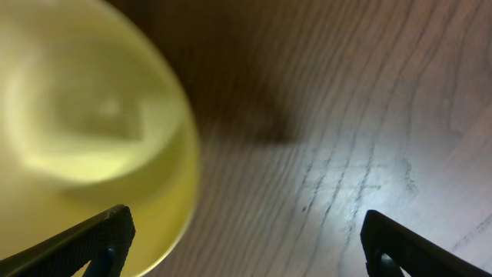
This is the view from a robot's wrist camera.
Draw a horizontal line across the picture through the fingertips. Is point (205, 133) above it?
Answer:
yes
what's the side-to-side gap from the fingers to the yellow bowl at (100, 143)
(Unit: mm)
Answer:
77 mm left
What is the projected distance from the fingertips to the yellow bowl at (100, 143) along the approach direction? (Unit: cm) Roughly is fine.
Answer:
5 cm
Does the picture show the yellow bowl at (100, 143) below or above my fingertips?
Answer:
above
